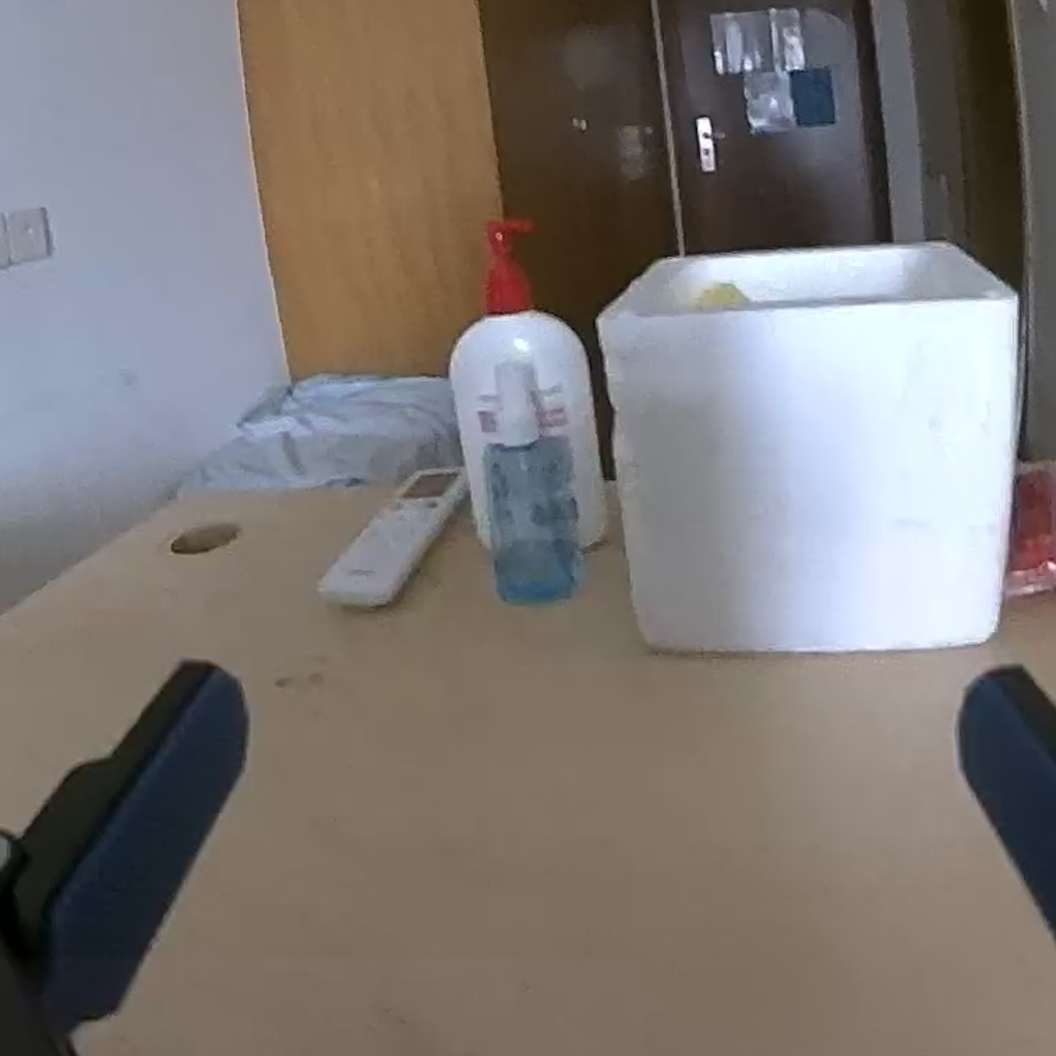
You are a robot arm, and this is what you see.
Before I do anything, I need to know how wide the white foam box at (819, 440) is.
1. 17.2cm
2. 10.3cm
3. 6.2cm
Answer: 1
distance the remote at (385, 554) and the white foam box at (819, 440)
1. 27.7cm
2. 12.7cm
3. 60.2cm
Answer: 1
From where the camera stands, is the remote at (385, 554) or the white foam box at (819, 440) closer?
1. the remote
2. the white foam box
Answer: 2
